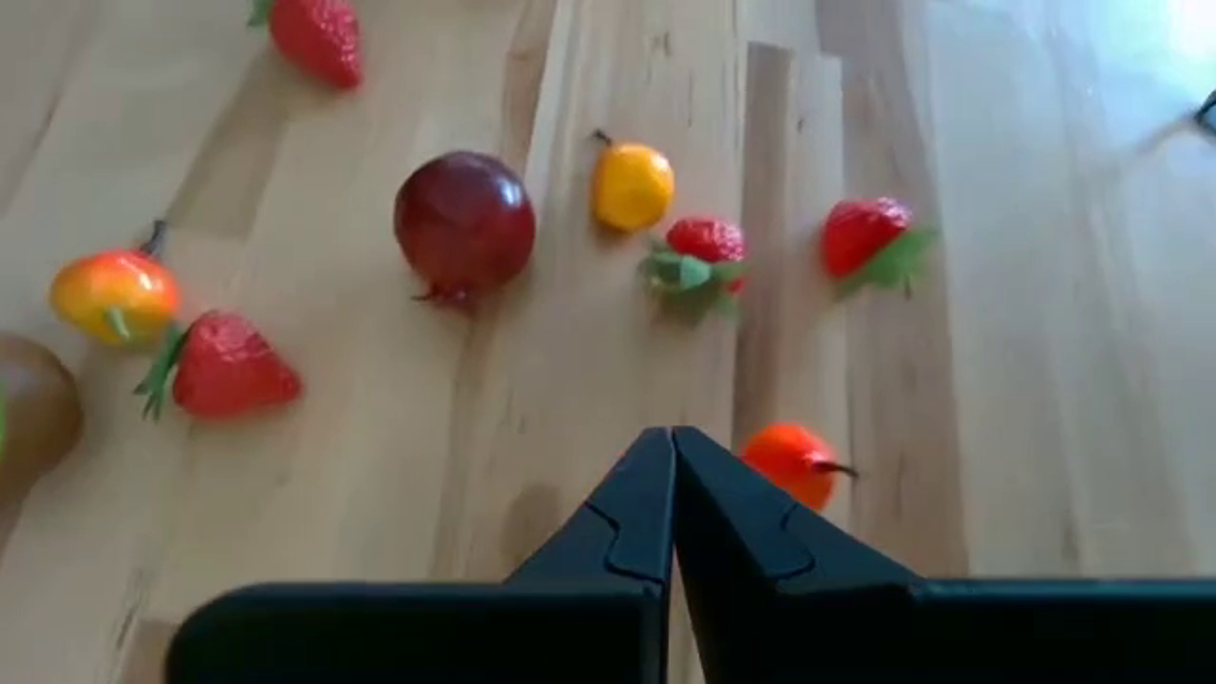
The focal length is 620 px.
The physical width of the dark red plum at x=464, y=219 comes out to 0.04 m.
Measured in 3D, the distance from the small orange-red fruit at x=789, y=456 to the dark red plum at x=464, y=219 is 0.13 m.
